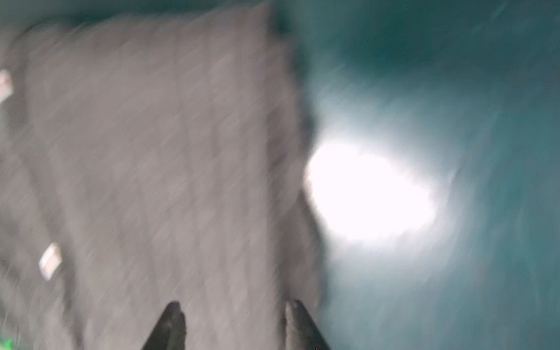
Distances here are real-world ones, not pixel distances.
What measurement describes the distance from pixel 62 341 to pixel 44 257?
0.183 feet

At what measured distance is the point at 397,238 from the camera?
16.1 centimetres

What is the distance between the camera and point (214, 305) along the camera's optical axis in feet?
0.508

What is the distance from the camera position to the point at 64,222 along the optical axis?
5.99 inches

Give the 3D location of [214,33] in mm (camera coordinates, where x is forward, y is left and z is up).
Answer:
(106, 22, 45)

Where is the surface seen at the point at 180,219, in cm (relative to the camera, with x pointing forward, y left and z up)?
(13.7, 4.2, -1.7)

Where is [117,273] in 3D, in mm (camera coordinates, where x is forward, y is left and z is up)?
(158, 80, -45)

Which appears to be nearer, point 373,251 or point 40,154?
point 40,154

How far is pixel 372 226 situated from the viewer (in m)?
0.161

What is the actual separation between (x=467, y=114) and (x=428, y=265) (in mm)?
66

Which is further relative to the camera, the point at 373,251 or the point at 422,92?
the point at 373,251

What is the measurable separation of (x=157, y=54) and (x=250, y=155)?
0.048m

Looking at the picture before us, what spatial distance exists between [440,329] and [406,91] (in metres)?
0.111

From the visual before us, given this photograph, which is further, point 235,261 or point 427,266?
point 427,266

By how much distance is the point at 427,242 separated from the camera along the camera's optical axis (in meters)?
0.159

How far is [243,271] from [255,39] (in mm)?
87

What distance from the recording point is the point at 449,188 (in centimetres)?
14.5

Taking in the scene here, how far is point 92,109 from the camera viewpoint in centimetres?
12.2

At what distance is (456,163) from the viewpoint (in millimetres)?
139

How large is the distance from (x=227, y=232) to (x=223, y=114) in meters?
0.046

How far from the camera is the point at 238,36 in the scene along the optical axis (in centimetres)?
10.7
